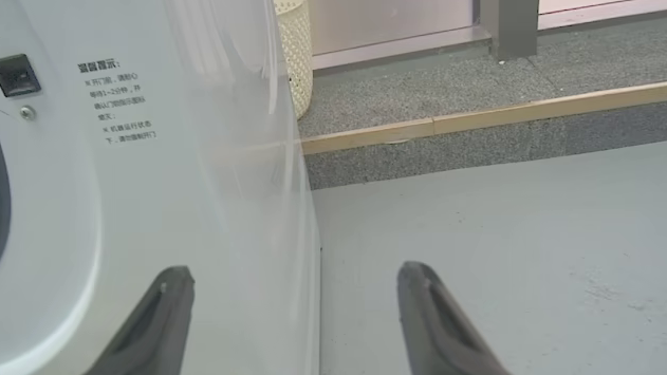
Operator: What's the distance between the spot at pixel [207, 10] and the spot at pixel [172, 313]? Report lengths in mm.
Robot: About 289 mm
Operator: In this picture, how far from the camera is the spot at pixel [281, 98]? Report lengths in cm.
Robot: About 62.7 cm
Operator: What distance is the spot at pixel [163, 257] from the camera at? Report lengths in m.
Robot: About 0.330 m
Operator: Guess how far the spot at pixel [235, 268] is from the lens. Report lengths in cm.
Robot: About 33.7 cm
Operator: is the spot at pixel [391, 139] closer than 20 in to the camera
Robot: No
